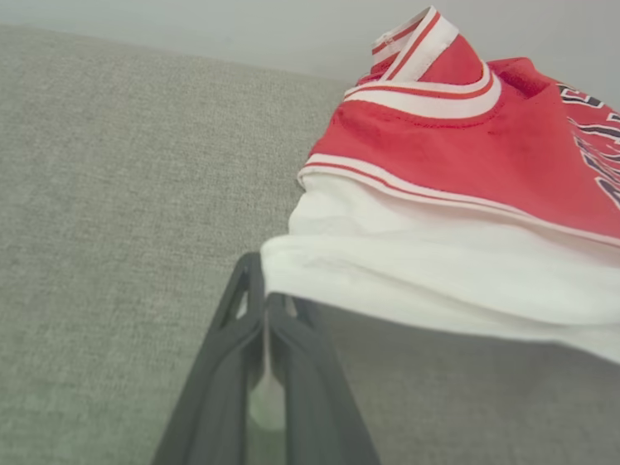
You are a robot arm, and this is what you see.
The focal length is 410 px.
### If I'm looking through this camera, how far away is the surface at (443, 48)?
25.7 centimetres

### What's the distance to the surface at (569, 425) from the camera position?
13.7 centimetres

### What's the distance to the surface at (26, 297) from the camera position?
12.4 centimetres

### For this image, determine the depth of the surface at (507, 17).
41.6 centimetres

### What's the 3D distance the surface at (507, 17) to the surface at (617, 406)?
39.8 centimetres

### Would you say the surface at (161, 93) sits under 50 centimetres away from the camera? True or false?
true

